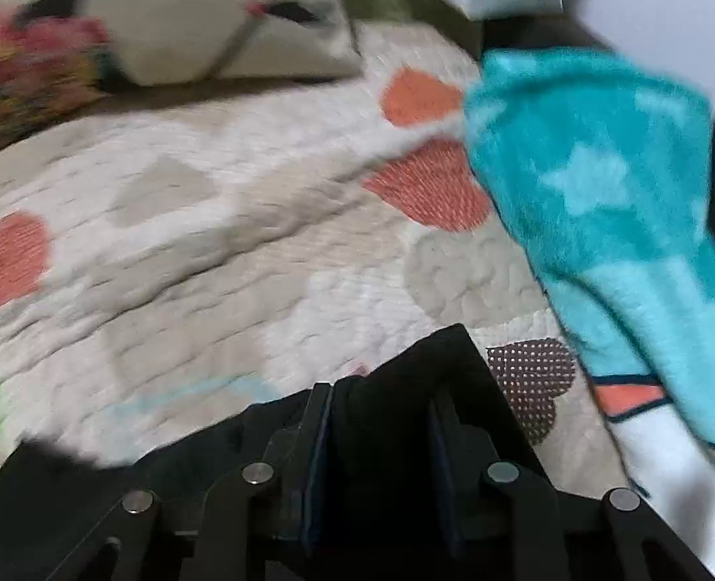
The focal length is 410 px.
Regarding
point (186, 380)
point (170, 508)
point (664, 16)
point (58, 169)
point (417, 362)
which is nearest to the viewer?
point (170, 508)

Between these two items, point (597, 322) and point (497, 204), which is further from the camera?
point (497, 204)

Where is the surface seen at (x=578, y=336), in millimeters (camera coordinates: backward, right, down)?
(-241, 148, 31)

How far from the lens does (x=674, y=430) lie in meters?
0.189

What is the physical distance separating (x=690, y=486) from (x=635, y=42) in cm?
50.8

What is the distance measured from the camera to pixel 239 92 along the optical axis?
0.943 ft

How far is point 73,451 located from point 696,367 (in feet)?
1.182

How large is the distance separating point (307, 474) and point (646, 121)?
30.3cm

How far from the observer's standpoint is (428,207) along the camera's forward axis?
0.282 meters

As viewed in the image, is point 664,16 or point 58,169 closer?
point 58,169

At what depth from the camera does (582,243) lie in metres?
0.223

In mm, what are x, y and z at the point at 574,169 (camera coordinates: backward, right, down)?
(-229, 141, -79)

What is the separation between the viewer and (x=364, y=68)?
33.3cm

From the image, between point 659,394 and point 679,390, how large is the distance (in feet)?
0.056

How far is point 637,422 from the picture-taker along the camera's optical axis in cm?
20.6

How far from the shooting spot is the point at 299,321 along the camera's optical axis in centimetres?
23.2

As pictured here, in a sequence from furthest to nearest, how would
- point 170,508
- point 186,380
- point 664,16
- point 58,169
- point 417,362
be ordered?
point 664,16, point 58,169, point 186,380, point 417,362, point 170,508

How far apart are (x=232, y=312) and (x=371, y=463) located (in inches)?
5.25

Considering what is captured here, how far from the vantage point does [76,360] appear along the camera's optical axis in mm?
186

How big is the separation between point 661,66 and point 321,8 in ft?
1.387

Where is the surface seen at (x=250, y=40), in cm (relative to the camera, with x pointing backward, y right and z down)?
(-24.9, -8.1, -18.3)

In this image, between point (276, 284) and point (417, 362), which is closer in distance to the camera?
point (417, 362)

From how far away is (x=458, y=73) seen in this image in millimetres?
367
